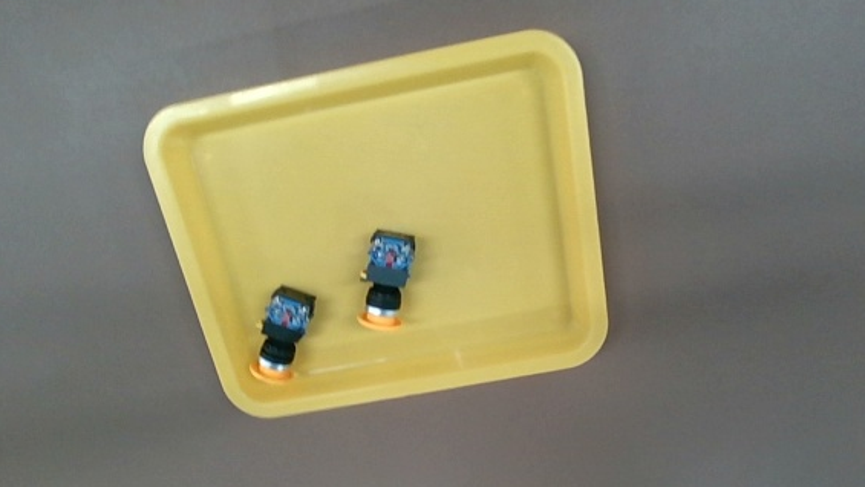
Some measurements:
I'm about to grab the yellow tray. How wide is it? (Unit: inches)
Best guess: 13.3 in.

